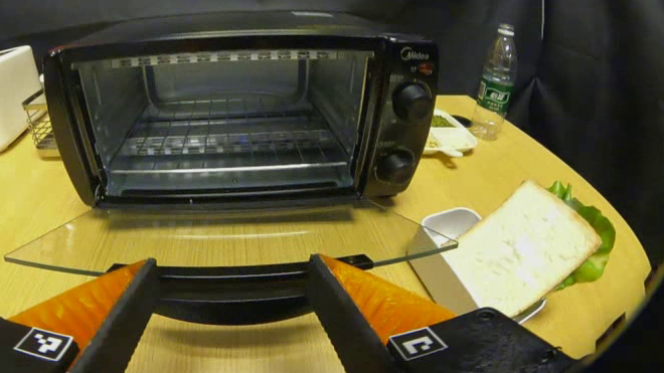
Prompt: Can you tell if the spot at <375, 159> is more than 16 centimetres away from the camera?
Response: Yes.

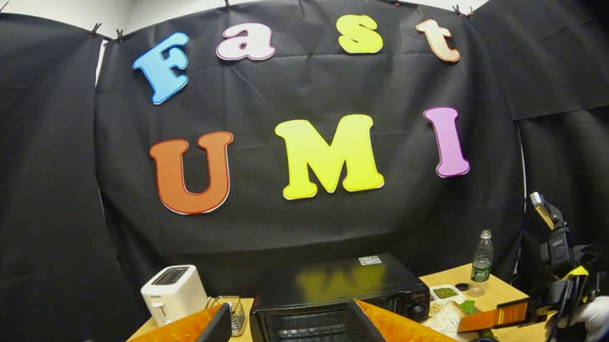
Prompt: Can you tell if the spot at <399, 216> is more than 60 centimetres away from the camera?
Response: Yes.

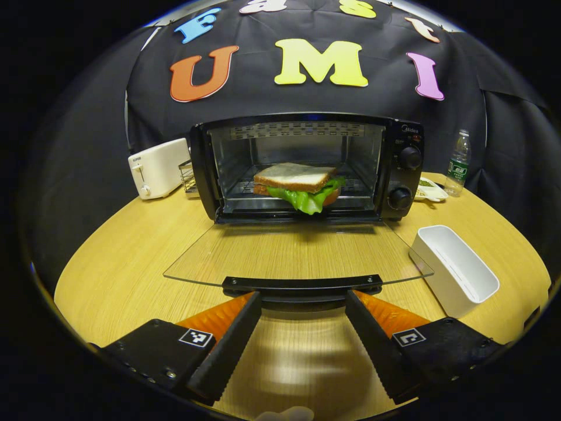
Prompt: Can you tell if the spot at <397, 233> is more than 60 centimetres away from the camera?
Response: No.

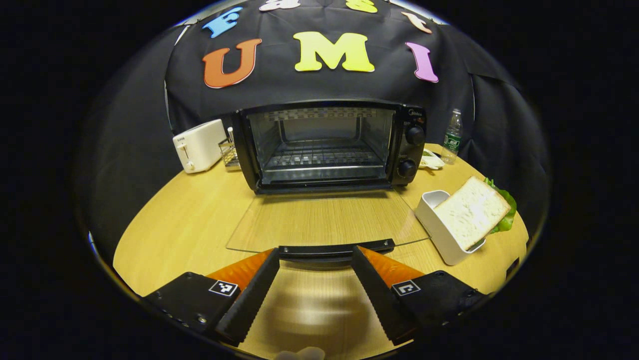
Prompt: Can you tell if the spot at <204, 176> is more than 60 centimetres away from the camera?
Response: No.

